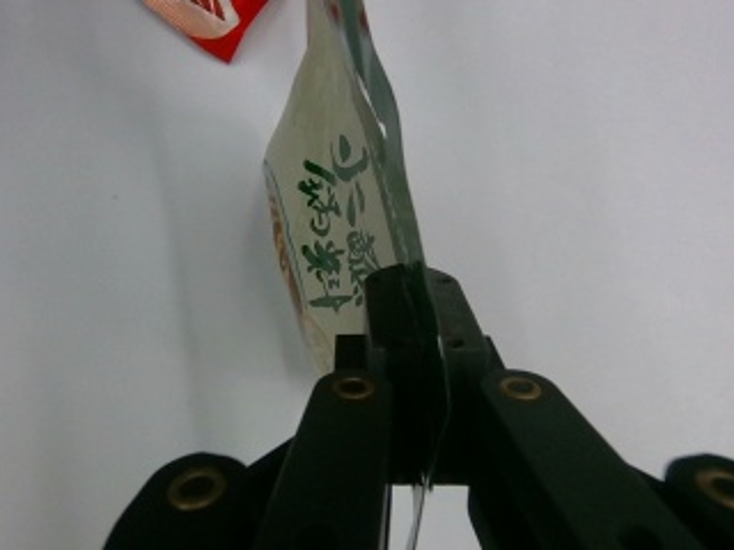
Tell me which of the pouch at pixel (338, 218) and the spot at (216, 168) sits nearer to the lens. the pouch at pixel (338, 218)
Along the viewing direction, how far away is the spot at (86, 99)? about 8.7 inches
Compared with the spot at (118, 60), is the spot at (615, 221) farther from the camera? yes
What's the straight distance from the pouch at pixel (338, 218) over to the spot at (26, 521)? about 7.1 inches
